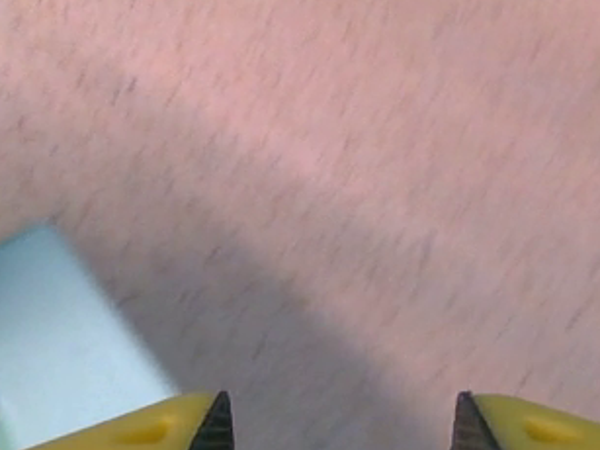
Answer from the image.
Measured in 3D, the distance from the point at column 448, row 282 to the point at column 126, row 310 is 0.14m.
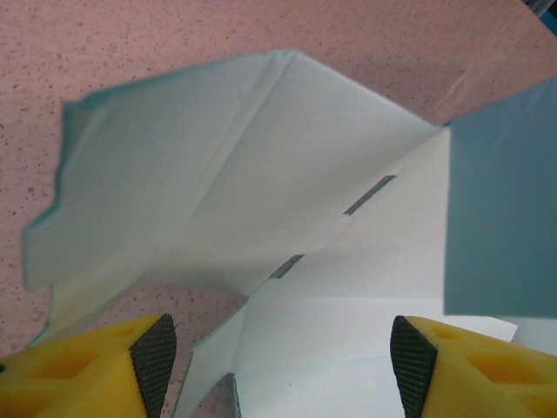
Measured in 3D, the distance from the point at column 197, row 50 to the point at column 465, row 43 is 0.36m.
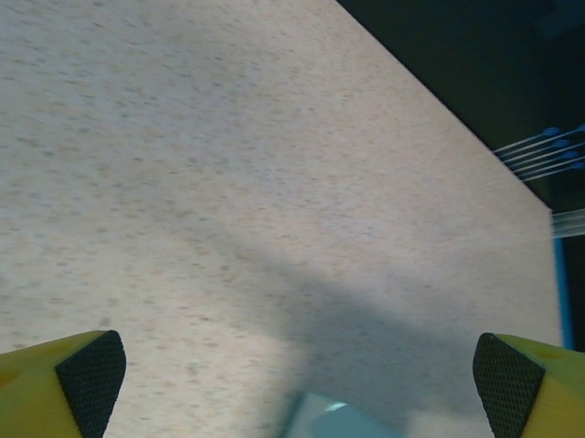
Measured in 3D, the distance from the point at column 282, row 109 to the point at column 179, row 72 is 0.10m.
